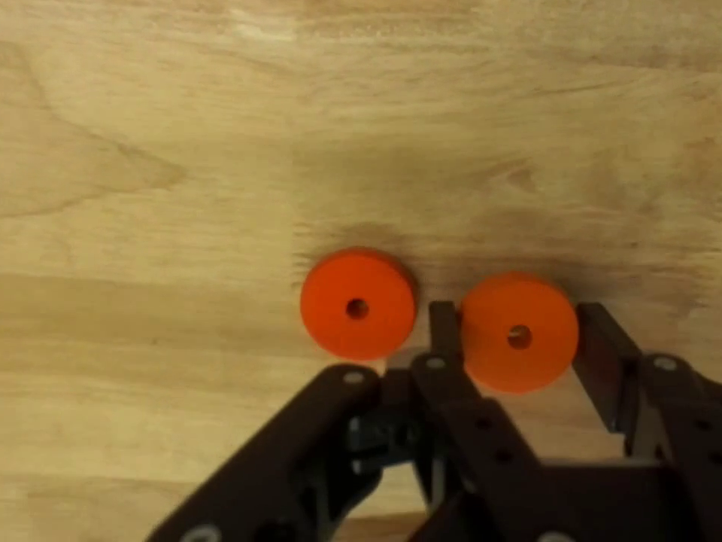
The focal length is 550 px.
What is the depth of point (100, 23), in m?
0.155
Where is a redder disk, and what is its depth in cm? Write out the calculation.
Pixel: (375, 324)
Opposite edges: (300, 298), (417, 310)
Span in the image = sqrt((417 - 300)^2 + (310 - 298)^2) = 118 px
Actual span ≈ 3.6 cm
Distance = focal length * actual span / span in the image = 550 * 3.6 / 118 = 16.8 cm
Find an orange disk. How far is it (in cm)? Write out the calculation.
Pixel: (514, 361)
Opposite edges: (518, 271), (522, 393)
Span in the image = sqrt((522 - 518)^2 + (393 - 271)^2) = 122 px
Actual span ≈ 3.6 cm
Distance = focal length * actual span / span in the image = 550 * 3.6 / 122 = 16.2 cm
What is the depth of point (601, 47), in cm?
15.6
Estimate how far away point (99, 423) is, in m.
0.193
